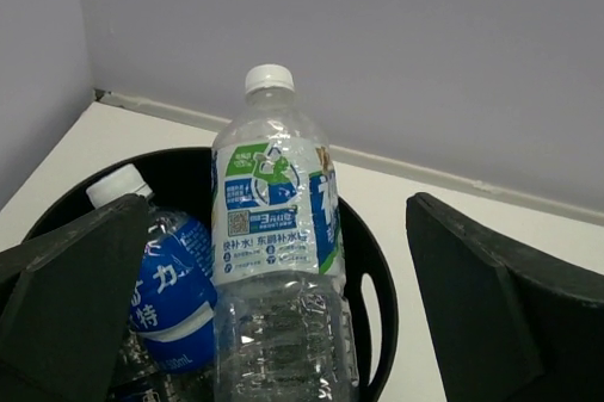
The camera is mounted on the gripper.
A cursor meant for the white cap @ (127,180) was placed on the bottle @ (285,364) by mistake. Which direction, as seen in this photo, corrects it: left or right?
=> Left
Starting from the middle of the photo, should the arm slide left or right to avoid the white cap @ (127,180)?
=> Right
